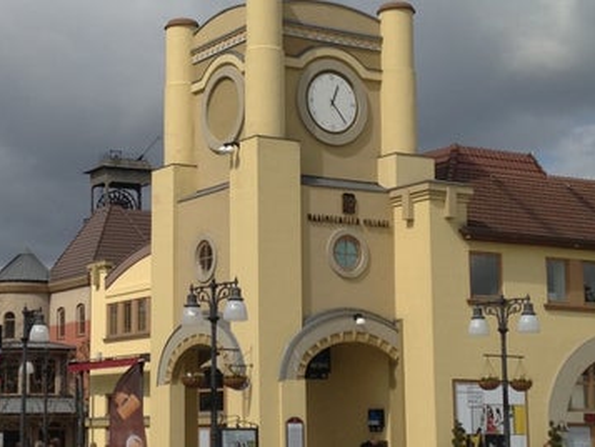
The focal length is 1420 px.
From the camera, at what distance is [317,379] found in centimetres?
3534

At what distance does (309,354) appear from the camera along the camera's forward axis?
33.6m

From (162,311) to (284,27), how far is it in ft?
26.3

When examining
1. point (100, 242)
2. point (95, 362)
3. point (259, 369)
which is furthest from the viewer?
point (100, 242)

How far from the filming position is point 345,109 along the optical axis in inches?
1428

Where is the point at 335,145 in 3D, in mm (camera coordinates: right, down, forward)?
(961, -1947, 35831)

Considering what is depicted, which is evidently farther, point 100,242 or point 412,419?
point 100,242

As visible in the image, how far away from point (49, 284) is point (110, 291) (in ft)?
33.1

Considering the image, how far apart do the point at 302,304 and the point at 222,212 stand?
3.20 metres

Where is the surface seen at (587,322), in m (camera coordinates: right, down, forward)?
(7.57, 2.59, 37.57)

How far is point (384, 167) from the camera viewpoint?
120 feet

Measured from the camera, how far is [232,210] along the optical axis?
112 ft

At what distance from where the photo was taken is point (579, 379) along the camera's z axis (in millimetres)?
37342

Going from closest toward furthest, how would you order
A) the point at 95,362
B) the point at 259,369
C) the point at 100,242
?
the point at 259,369 < the point at 95,362 < the point at 100,242

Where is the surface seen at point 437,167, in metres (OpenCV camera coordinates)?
(3.89, -1.55, 39.78)

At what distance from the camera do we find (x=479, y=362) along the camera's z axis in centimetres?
3543

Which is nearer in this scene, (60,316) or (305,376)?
(305,376)

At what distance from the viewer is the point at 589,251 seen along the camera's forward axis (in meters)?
38.1

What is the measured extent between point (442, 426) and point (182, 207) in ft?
28.5

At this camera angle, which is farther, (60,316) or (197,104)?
(60,316)

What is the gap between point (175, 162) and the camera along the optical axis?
37.3 metres

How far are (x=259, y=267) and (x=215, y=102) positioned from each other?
5623mm

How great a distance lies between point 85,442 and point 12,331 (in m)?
10.3
